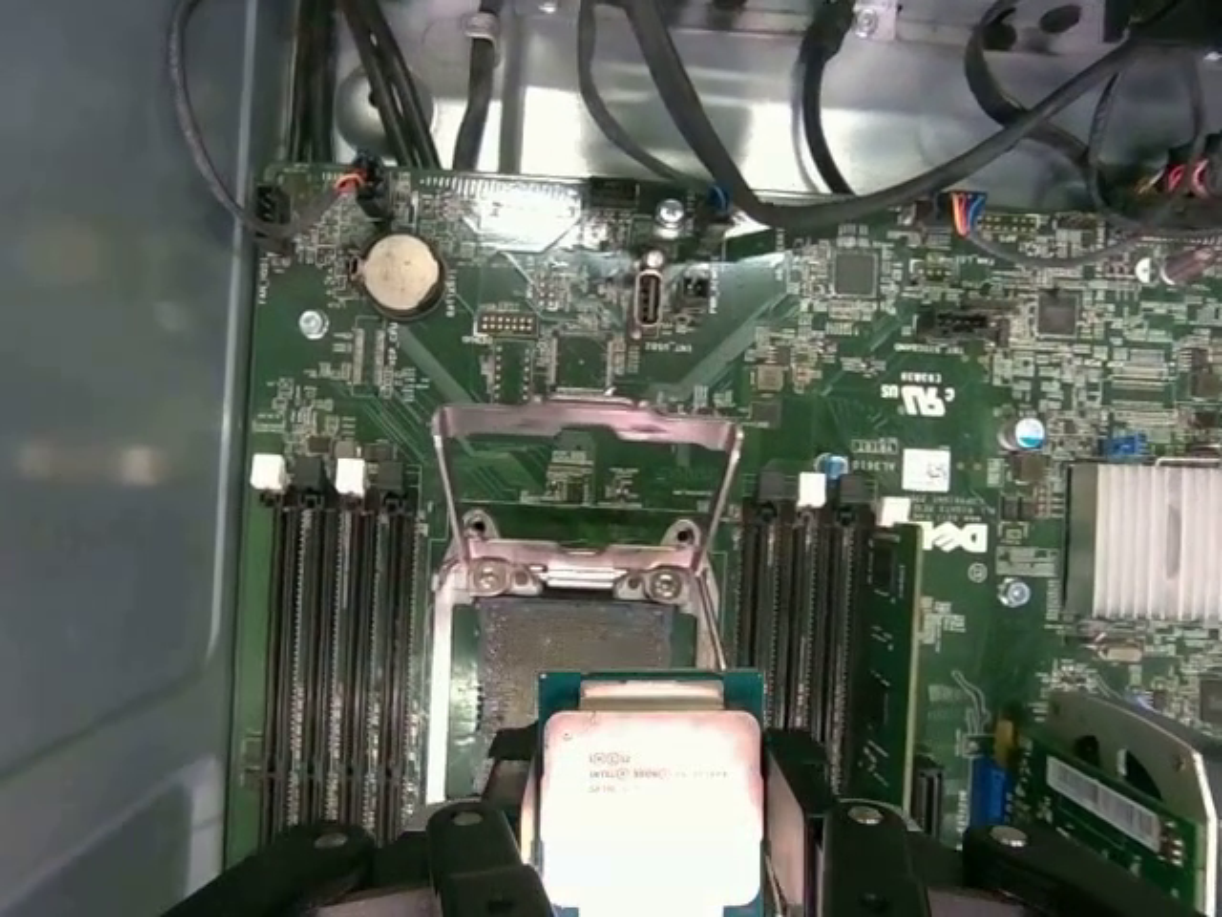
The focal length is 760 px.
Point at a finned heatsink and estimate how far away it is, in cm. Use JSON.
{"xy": [1142, 558], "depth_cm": 19.9}
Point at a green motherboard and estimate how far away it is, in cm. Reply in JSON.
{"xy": [875, 354], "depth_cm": 20.9}
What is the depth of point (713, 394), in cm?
20.7
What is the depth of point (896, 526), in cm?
18.7
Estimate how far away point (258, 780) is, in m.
0.20
